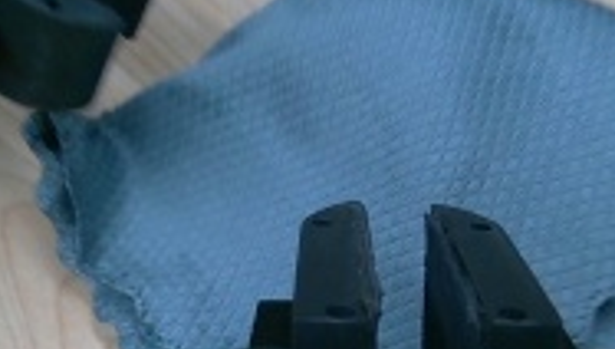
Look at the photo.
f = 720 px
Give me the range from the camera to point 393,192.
Estimated at 0.143 m.
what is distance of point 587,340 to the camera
Point 587,340 sits about 0.114 m away.
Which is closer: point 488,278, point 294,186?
Point 488,278 is nearer the lens.
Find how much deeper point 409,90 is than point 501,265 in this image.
Point 409,90 is 0.070 m farther back.
